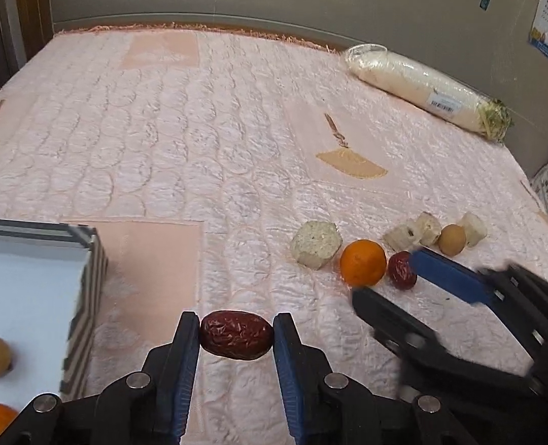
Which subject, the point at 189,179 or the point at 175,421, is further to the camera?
the point at 189,179

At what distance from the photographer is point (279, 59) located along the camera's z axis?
16.50 inches

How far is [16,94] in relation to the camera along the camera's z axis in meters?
0.259

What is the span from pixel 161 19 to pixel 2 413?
27.41 inches

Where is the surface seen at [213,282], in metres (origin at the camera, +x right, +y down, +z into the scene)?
(-0.036, 0.035, 0.180)

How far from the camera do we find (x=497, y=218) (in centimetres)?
31.7

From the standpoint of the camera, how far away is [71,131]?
0.767ft

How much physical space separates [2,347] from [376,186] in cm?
30.7

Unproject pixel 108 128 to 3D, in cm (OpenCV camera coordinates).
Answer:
(-14.6, -8.9, 24.5)

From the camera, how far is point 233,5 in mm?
547

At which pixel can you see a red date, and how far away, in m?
(236, 336), 0.108 m

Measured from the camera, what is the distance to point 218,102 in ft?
0.994

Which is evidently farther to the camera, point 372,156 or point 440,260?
point 372,156

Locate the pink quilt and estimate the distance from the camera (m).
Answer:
(163, 146), 0.243 m

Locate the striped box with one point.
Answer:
[81,303]

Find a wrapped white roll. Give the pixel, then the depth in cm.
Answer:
(426,88), 39.7 cm

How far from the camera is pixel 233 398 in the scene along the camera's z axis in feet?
0.465

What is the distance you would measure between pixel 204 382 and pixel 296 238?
0.345ft

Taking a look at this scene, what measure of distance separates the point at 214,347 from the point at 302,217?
0.460 feet

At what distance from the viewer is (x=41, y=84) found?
10.93 inches

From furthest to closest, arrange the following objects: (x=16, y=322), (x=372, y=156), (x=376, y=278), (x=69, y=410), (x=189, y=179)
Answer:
1. (x=372, y=156)
2. (x=189, y=179)
3. (x=376, y=278)
4. (x=16, y=322)
5. (x=69, y=410)
